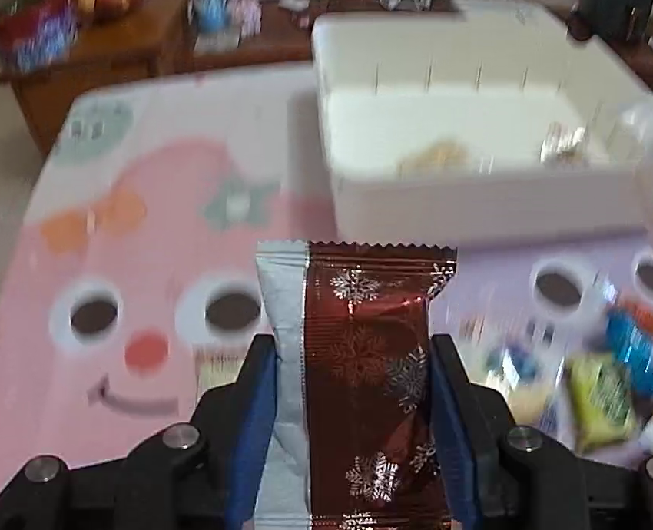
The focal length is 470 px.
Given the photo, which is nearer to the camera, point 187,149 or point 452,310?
point 452,310

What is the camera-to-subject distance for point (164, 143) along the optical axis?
1.505 feet

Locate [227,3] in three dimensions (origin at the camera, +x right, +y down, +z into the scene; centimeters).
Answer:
(-30.9, -78.2, 124.8)

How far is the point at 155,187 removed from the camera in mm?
418

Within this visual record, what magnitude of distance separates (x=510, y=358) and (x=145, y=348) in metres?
0.25

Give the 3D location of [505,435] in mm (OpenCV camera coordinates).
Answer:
(33, 32, 79)

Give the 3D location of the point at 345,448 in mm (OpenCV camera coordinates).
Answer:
(4, 45, 109)

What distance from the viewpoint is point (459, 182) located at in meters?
0.30

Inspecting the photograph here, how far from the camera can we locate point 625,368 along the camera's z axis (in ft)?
0.87

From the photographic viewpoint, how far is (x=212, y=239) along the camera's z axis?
1.241 ft

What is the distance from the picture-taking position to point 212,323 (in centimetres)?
33.1

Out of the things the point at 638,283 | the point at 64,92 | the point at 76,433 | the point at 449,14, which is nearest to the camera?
the point at 76,433

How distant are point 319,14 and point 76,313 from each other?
127.4cm

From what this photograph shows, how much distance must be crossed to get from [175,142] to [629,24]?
4.995 ft

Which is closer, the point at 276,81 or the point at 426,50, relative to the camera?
the point at 426,50

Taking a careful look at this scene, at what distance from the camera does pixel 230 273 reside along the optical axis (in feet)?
1.17

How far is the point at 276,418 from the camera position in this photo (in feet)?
0.37

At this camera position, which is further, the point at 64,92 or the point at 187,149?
the point at 64,92

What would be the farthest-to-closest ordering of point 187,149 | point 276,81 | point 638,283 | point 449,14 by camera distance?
point 449,14
point 276,81
point 187,149
point 638,283

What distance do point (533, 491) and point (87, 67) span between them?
126.4cm

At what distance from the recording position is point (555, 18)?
1353 millimetres

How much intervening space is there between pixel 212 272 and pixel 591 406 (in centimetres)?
28.8

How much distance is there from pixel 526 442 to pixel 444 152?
340mm
